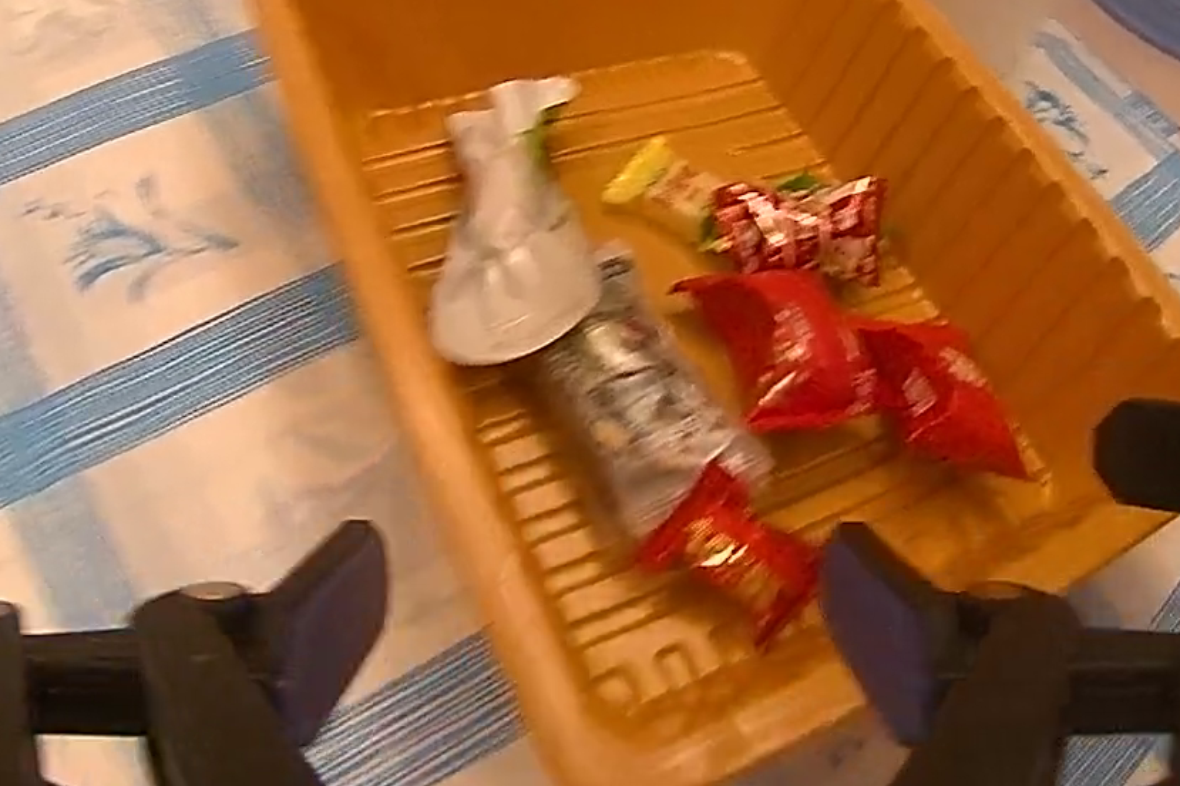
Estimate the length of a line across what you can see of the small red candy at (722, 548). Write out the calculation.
Real size ≈ 4.2 cm
Opposite edges: (675, 507), (798, 615)
Size in the image = sqrt((798 - 675)^2 + (615 - 507)^2) = 164 px
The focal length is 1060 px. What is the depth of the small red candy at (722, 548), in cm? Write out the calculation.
Depth = focal length * real size / size in the image = 1060 * 4.2 / 164 = 27.1 cm
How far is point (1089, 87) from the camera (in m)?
0.446
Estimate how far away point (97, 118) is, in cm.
33.9
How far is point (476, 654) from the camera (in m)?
0.252
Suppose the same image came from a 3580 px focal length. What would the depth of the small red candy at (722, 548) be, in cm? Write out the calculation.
Depth = focal length * real size / size in the image = 3580 * 4.2 / 164 = 91.7 cm
